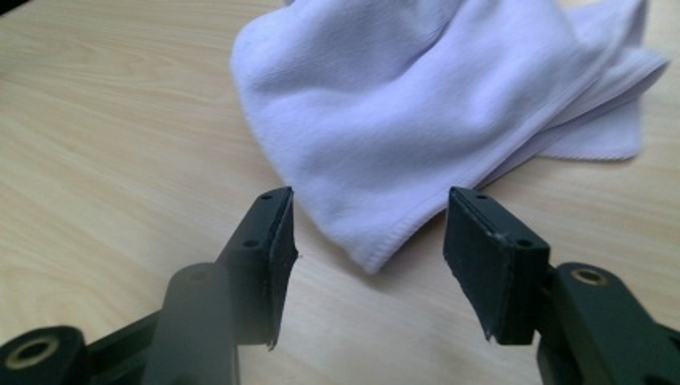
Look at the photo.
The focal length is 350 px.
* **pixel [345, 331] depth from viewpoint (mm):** 137
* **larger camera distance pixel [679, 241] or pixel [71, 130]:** pixel [71, 130]
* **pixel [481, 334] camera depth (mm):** 126
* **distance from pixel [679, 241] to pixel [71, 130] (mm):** 375
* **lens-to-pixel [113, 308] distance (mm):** 164
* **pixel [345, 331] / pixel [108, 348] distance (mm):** 96
